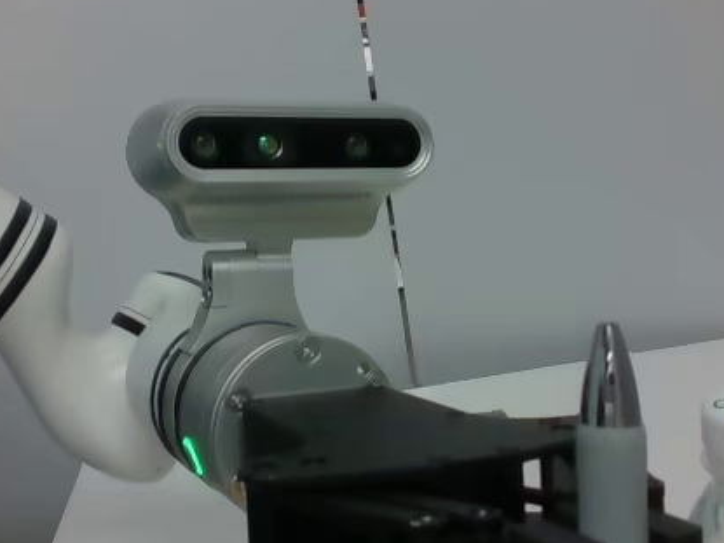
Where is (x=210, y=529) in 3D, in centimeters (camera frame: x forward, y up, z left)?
(63.4, -15.3, 9.0)

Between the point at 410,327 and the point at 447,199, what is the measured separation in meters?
0.106

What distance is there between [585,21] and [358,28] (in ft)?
0.525

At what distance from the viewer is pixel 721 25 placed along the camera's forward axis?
2.433 feet

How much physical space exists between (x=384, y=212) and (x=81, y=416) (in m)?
0.414

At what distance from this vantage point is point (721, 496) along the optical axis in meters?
0.314

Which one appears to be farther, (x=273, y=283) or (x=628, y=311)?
(x=628, y=311)

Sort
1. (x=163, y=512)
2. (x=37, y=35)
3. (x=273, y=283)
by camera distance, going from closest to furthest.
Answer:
(x=273, y=283)
(x=163, y=512)
(x=37, y=35)

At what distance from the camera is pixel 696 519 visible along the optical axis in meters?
0.324

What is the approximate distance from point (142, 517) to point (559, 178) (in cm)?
37.7

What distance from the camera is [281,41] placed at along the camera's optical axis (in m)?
0.745

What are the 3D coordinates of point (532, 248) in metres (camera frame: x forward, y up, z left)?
(0.797, 0.017, -0.129)

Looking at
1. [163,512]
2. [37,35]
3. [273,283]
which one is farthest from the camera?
[37,35]

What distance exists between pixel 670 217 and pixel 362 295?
0.780ft

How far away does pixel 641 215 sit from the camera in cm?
78.5

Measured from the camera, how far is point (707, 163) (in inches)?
30.36

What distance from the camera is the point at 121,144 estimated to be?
2.485ft

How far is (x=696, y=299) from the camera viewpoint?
804 mm

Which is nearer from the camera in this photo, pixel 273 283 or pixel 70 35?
pixel 273 283

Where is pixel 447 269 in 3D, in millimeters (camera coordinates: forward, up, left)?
(806, 1, -65)

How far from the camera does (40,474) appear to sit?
80.5 centimetres

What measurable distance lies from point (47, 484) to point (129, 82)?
1.013 feet

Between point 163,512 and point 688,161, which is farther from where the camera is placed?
point 688,161
